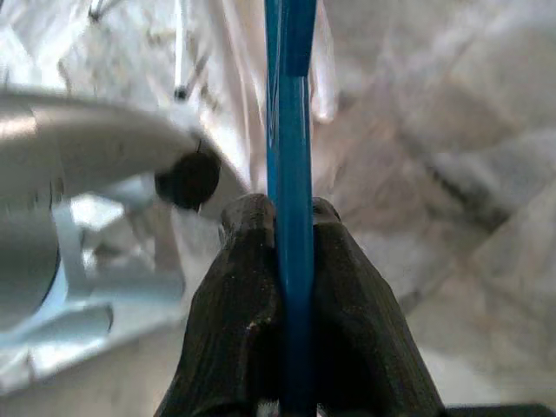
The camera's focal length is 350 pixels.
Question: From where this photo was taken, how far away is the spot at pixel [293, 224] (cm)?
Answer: Roughly 6.4 cm

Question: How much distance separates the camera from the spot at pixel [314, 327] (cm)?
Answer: Roughly 6.1 cm

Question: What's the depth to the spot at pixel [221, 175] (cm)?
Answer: Roughly 46.6 cm

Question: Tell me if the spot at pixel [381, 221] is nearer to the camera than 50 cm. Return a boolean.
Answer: False

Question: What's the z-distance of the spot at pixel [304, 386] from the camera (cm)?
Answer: Roughly 6.1 cm

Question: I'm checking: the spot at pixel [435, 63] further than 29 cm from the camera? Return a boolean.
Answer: True

